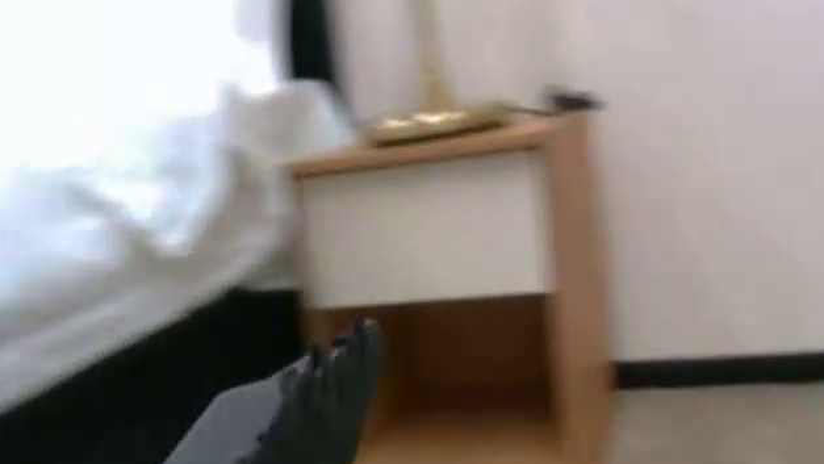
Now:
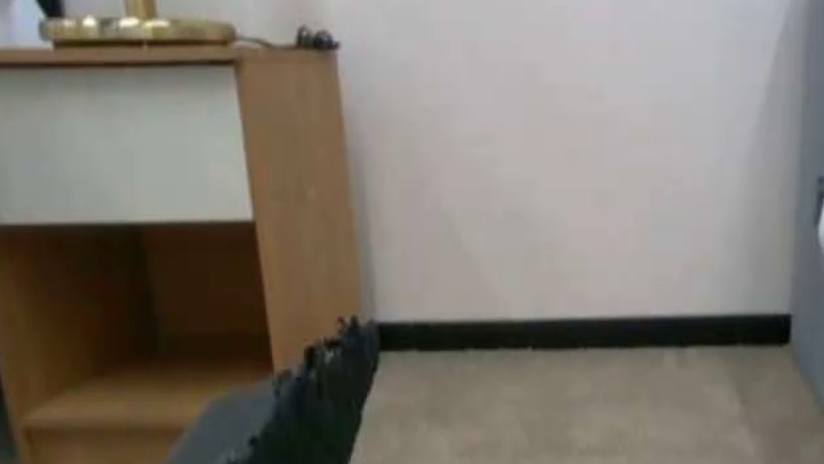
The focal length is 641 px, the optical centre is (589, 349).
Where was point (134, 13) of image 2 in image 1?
[436, 106]
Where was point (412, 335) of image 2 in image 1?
[653, 373]
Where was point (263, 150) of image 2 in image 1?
[555, 224]
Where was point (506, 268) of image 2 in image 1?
[749, 303]
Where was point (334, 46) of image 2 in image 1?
[598, 106]
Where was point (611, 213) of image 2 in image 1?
out of view
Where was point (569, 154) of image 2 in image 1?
[818, 183]
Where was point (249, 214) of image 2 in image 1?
[546, 287]
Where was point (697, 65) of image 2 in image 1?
out of view
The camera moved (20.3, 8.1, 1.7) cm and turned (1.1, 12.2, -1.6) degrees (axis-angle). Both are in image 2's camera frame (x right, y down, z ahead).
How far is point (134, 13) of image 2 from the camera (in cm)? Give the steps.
Same point in image 1: (436, 106)
Lens distortion: small, but non-square pixels can throw off triangulation
Estimated depth ≈ 88.9 cm
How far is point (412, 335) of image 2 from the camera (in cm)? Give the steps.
Same point in image 1: (653, 373)
Lens distortion: small
With the camera's turn undone = (653, 373) rotated by (-1.1, -12.2, 1.6) degrees = (515, 385)
Parallax in x = 515 − 412 = 103 px
Pixels from centre = 515 − 589 = -74 px
Depth = (focal length × move right − pixels from centre × move ahead) / parallax = (641 × 20.3 − (-74) × 1.7) / 103 = (13012.3 − (-125.8)) / 103 = 13138.1 / 103 = 127.6 cm
